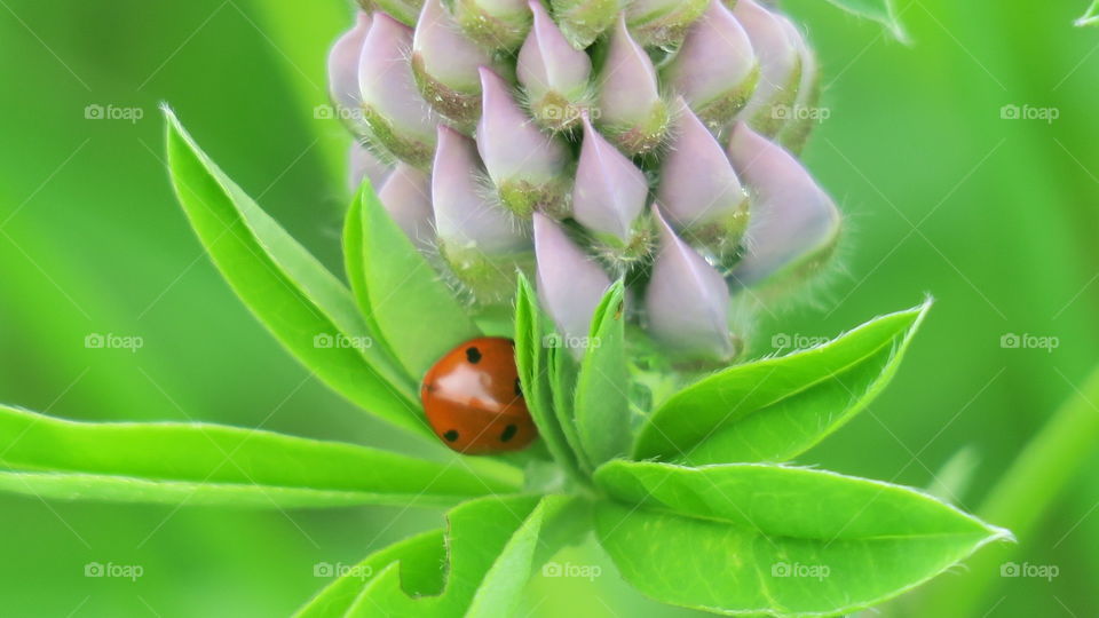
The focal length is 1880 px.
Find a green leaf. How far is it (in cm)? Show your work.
Position in the image: (289, 287)
Endpoints: (165, 111), (433, 438)
Apparent size = √((433 − 165)² + (438 − 111)²) = 423 px
True size ≈ 2.1 cm
Distance from the camera = focal length × true size ÷ apparent size = 1880 × 2.1 ÷ 423 = 9.3 cm
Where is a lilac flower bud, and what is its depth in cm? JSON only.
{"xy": [473, 223], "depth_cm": 8.7}
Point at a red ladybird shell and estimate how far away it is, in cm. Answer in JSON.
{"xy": [479, 398], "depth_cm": 8.9}
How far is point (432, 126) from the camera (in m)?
0.09
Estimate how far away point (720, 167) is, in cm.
8.6
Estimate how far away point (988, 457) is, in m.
0.12
